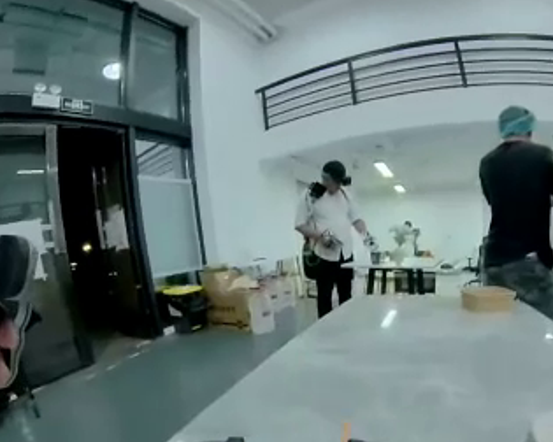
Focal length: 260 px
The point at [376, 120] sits 136 inches from the camera.
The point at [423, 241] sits 196 inches from the camera.
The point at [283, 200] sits 181 inches from the camera.
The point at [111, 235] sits 117 inches from the camera.
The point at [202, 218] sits 138 inches from the camera.
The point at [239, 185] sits 152 inches from the camera.
